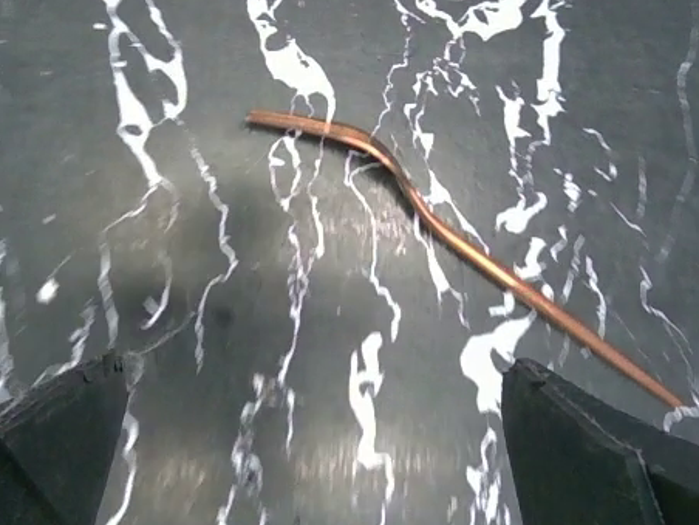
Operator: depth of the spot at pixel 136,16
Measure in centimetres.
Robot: around 24.2 centimetres
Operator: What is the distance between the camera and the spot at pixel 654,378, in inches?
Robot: around 11.2 inches
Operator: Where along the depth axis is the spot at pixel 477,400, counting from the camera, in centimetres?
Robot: around 27.2 centimetres
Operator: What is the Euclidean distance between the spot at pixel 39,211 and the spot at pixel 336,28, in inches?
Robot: around 5.0 inches
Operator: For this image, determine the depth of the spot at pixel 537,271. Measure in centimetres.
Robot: around 27.3 centimetres
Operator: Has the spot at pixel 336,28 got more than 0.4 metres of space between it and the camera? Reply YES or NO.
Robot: NO
